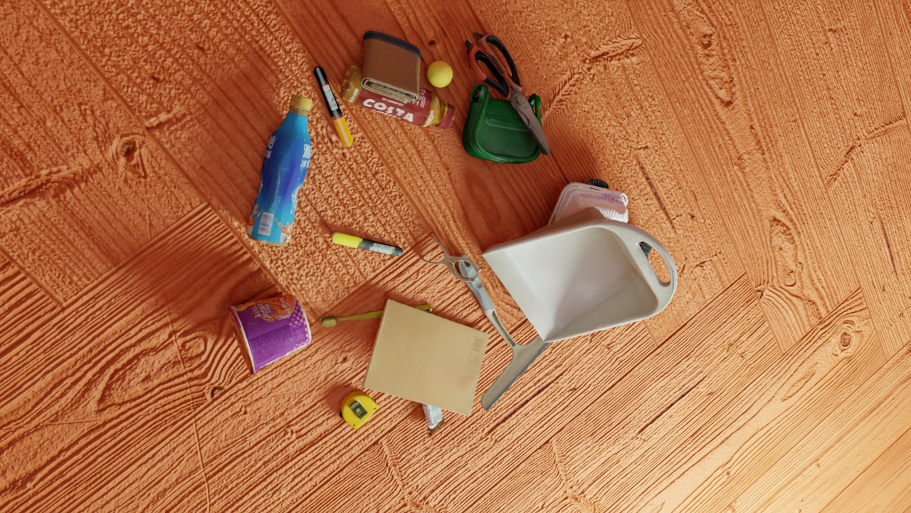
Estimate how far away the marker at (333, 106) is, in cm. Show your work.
Opposite edges: (317, 66), (349, 146)
Physical span across the view ≈ 13.0 cm
Apparent span = √((349 - 317)² + (146 - 66)²) = 86 px
Focal length ≈ 650 px
Distance from the camera = focal length · physical span / apparent span = 650 · 13.0 / 86 = 98.3 cm
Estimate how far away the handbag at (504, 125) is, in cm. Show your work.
Opposite edges: (465, 121), (539, 121)
Physical span across the view ≈ 12.0 cm
Apparent span = 539 - 465 = 74 px
Distance from the camera = focal length · physical span / apparent span = 650 · 12.0 / 74 = 105.4 cm
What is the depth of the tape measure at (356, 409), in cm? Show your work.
Opposite edges: (344, 420), (369, 395)
Physical span across the view ≈ 6.0 cm
Apparent span = √((369 - 344)² + (420 - 395)²) = 35 px
Distance from the camera = focal length · physical span / apparent span = 650 · 6.0 / 35 = 111.4 cm
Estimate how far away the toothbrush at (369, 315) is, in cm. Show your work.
Opposite edges: (320, 323), (431, 306)
Physical span across the view ≈ 18.9 cm
Apparent span = √((431 - 320)² + (323 - 306)²) = 112 px
Distance from the camera = focal length · physical span / apparent span = 650 · 18.9 / 112 = 109.7 cm
